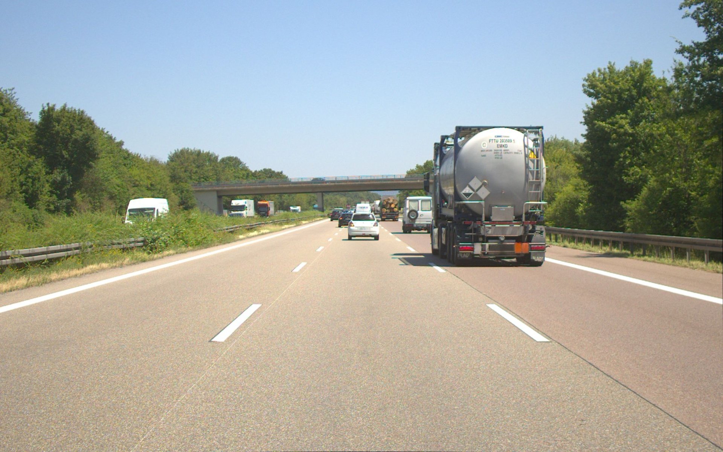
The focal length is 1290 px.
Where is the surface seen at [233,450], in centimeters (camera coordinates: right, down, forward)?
(-79, 144, 815)

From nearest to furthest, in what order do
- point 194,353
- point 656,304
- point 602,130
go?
point 194,353
point 656,304
point 602,130

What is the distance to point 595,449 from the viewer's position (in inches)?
326

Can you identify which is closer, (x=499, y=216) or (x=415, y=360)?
(x=415, y=360)

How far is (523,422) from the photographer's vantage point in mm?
9431

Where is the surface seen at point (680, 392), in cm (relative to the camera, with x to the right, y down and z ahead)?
(272, 144, 1091)

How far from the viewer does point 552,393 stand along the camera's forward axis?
10856 mm

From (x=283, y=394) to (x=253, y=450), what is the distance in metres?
2.40

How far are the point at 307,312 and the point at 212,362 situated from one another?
20.9 ft

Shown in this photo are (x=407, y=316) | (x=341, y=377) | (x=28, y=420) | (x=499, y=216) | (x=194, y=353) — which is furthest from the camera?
(x=499, y=216)

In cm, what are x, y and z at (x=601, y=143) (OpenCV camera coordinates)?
(1187, -377, 6307)

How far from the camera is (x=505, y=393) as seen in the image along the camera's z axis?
35.5ft

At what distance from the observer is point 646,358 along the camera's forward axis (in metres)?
13.4

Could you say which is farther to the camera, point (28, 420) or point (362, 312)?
point (362, 312)

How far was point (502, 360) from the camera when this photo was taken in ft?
43.1

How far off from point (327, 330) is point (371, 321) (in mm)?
1549

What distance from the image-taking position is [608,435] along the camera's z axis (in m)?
8.73

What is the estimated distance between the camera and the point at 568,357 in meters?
13.5

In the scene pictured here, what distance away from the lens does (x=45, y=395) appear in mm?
10603

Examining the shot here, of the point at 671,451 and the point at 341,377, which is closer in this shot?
the point at 671,451

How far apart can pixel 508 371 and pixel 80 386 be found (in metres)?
4.03

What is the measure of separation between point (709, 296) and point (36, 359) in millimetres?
13856

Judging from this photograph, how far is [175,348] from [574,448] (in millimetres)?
6733
